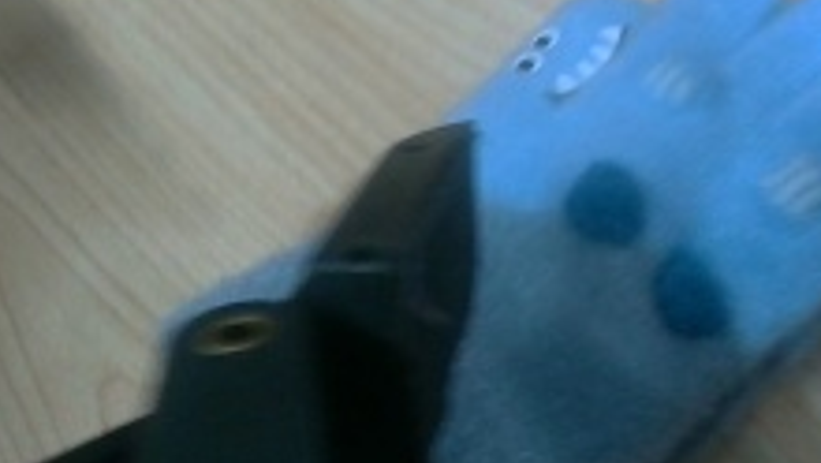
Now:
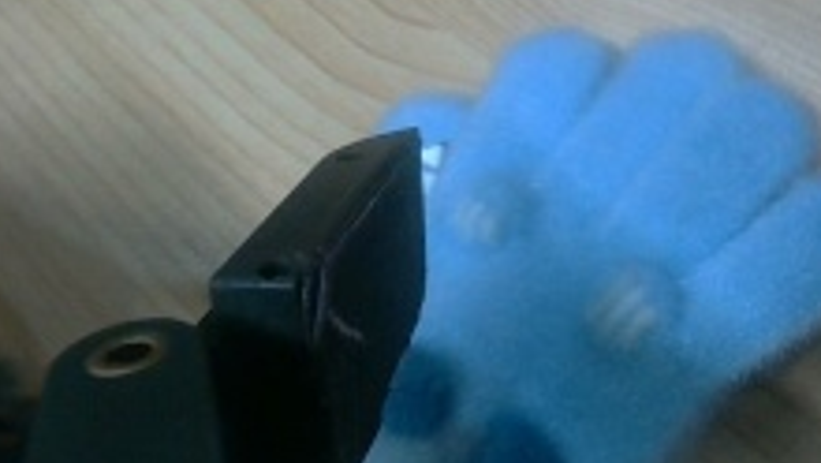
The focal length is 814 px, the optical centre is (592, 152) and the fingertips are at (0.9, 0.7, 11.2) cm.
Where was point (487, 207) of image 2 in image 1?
[683, 73]
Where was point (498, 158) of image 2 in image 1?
[687, 43]
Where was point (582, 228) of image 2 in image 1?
[762, 116]
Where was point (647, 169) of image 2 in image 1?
out of view
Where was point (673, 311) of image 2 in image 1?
out of view
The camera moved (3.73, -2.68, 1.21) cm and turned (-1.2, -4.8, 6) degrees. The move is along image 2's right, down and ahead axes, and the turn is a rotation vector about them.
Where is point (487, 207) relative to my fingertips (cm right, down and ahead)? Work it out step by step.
Same point in image 1: (683, 73)
Lens distortion: small
With the camera's turn undone = (683, 73) rotated by (1.2, 4.8, -6) degrees = (743, 42)
Parallax in x = 743 - 487 = 256 px
Pixels from centre = 743 - 592 = 151 px
Depth = (focal length * move right - pixels from centre * move ahead) / parallax = (814 * 3.73 - 151 * 1.21) / 256 = (3036.22 - 182.71) / 256 = 2853.51 / 256 = 11.1 cm
Right of the camera = (x - centre x) * depth / focal length = (487 - 592) * 11.1 / 814 = -1.4 cm
Down from the camera = (y - centre y) * depth / focal length = (207 - 152) * 11.1 / 814 = 0.8 cm
From the fingertips = (right, down, depth) - fingertips = (-1.4, 0.8, 11.1) - (0.9, 0.7, 11.2) = (-2.3, 0.1, -0.1) cm
Between the fingers? maybe
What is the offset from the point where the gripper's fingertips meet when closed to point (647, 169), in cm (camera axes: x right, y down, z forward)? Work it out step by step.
Same point in image 1: out of view, so can't triangulate
Depth by eye ~ 13.0 cm
Right of the camera = (x - centre x) * depth / focal length = (647 - 592) * 13.0 / 814 = 0.9 cm
Down from the camera = (y - centre y) * depth / focal length = (169 - 152) * 13.0 / 814 = 0.3 cm
From the fingertips = (right, down, depth) - fingertips = (0.9, 0.3, 13.0) - (0.9, 0.7, 11.2) = (0.0, -0.4, 1.8) cm
Between the fingers? no
